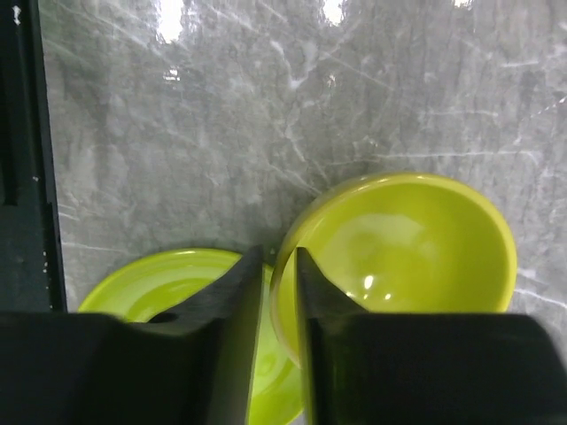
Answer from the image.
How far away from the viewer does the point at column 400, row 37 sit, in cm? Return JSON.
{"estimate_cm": 17.2}
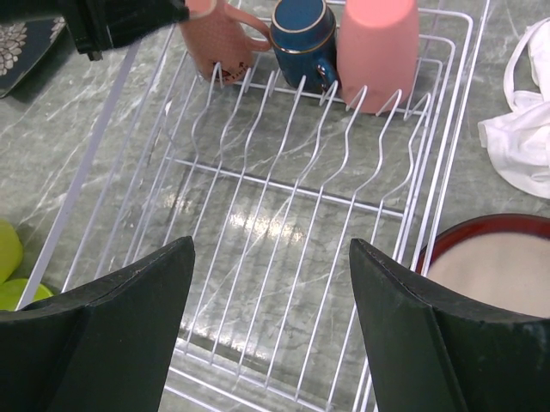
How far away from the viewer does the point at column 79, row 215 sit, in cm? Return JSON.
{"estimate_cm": 43.7}
